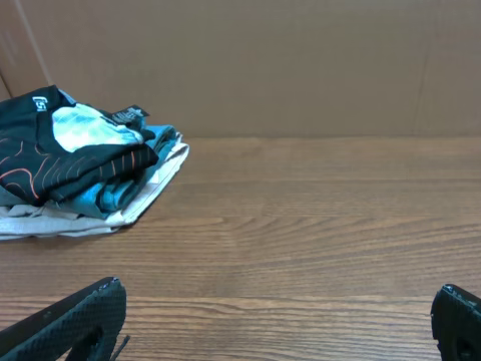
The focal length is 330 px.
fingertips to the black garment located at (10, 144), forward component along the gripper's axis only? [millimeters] 266 mm.
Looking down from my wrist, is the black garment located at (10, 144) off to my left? Yes.
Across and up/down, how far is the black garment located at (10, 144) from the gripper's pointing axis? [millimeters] Left: 300 mm and down: 48 mm.
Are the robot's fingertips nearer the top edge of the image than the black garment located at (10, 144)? No.
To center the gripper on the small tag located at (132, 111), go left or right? Left.
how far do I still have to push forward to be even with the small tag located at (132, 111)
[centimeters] 39 cm.
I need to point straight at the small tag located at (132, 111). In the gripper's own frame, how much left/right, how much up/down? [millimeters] Left: 212 mm and down: 42 mm.
